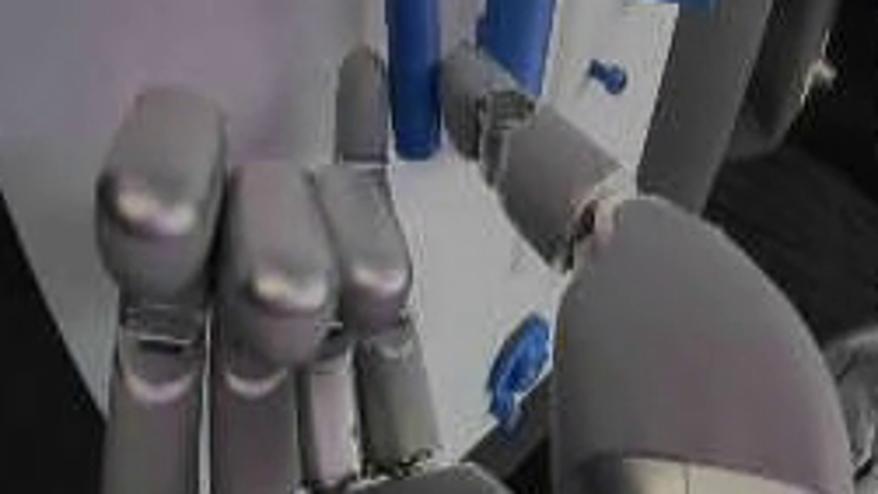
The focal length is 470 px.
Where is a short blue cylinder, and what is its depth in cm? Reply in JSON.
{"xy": [519, 12], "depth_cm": 15.0}
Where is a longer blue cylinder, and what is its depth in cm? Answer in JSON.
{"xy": [418, 43], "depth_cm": 12.6}
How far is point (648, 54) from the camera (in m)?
0.302
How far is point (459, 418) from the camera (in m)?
0.319
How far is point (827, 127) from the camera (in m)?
2.383
